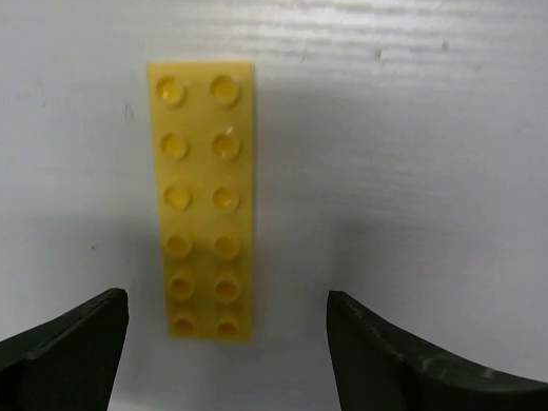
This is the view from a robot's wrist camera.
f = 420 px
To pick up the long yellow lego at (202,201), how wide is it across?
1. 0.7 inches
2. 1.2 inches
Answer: 2. 1.2 inches
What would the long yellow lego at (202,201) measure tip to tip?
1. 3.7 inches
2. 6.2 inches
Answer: 1. 3.7 inches
